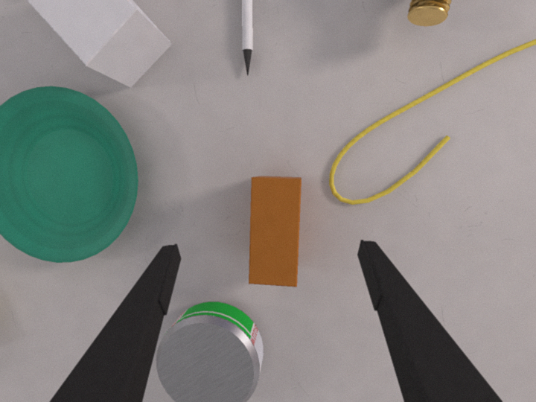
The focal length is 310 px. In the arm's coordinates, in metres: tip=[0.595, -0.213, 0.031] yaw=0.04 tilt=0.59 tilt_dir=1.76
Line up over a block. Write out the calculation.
Block: at (275, 230)
Spot straight below the gripper: (284, 209)
Gap right in the image: about -0.007 m
Gap up in the image: about -0.015 m
Image right, in the arm's axes = (cos(yaw), sin(yaw)) = (cos(0.04), sin(0.04)) = (0.999, 0.040)
Image up, in the arm's axes = (-sin(yaw), cos(yaw)) = (-0.040, 0.999)
Move = gap right * image right + gap up * image up = -0.007 * (0.999, 0.040) + (-0.015) * (-0.040, 0.999) = (-0.006, -0.015) m
Goal = tip + move = (0.595, -0.213) + (-0.006, -0.015) = (0.589, -0.228) m
Distance to move = sqrt((-0.006)^2 + (-0.015)^2) = 0.016 m
Lined up before the move (within 0.02 m)? 0.016 < 0.02, so yes
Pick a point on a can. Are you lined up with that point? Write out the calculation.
Can: at (211, 355)
Spot straight below the gripper: (284, 209)
Gap right in the image: about -0.060 m
Gap up in the image: about -0.117 m
Image right, in the arm's axes = (cos(yaw), sin(yaw)) = (cos(0.04), sin(0.04)) = (0.999, 0.040)
Image up, in the arm's axes = (-sin(yaw), cos(yaw)) = (-0.040, 0.999)
Move = gap right * image right + gap up * image up = -0.060 * (0.999, 0.040) + (-0.117) * (-0.040, 0.999) = (-0.055, -0.119) m
Goal = tip + move = (0.595, -0.213) + (-0.055, -0.119) = (0.540, -0.332) m
Distance to move = sqrt((-0.055)^2 + (-0.119)^2) = 0.131 m
Lined up (within 0.02 m)? 0.131 >= 0.02, so no
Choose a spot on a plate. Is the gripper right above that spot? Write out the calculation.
Plate: at (63, 175)
Spot straight below the gripper: (284, 209)
Gap right in the image: about -0.196 m
Gap up in the image: about 0.027 m
Image right, in the arm's axes = (cos(yaw), sin(yaw)) = (cos(0.04), sin(0.04)) = (0.999, 0.040)
Image up, in the arm's axes = (-sin(yaw), cos(yaw)) = (-0.040, 0.999)
Move = gap right * image right + gap up * image up = -0.196 * (0.999, 0.040) + 0.027 * (-0.040, 0.999) = (-0.197, 0.019) m
Goal = tip + move = (0.595, -0.213) + (-0.197, 0.019) = (0.398, -0.194) m
Distance to move = sqrt((-0.197)^2 + 0.019^2) = 0.198 m
Lined up (within 0.02 m)? 0.198 >= 0.02, so no
